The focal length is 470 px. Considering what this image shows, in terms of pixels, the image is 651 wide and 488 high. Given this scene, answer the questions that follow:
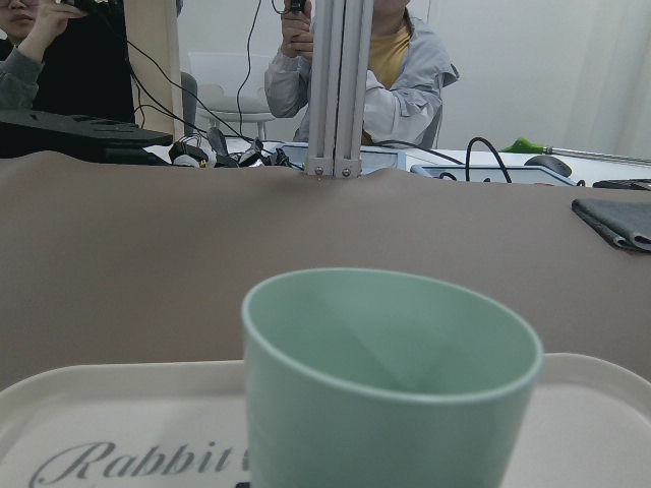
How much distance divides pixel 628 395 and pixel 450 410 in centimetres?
19.4

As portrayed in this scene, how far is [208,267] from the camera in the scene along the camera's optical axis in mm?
347

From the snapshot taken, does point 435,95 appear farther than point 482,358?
Yes

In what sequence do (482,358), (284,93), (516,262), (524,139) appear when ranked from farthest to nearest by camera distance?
(284,93), (524,139), (516,262), (482,358)

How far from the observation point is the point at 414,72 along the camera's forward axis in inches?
52.56

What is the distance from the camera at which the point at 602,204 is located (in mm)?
511

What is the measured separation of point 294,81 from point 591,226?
114.5cm

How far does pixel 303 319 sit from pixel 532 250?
321mm

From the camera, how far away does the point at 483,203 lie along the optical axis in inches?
20.65

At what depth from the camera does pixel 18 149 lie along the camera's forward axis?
0.611m

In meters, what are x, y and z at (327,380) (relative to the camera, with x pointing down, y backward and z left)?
(0.026, -0.092, 0.000)

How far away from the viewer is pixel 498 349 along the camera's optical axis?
13.5 centimetres

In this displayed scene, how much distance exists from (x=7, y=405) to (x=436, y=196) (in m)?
0.445

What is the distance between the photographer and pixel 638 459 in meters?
0.204

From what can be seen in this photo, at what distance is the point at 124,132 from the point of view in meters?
0.651

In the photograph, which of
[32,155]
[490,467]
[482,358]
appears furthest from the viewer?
[32,155]

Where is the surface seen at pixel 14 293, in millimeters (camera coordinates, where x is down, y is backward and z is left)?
(30, -299, 198)

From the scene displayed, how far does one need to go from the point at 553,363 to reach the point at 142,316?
23.3 cm

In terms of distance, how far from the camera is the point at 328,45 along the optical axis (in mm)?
516

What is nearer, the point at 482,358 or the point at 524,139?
the point at 482,358

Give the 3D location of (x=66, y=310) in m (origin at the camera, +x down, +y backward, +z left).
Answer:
(0.039, -0.286, 0.157)

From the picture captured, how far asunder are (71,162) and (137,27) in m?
0.656

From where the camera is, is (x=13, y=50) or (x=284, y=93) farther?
(x=284, y=93)
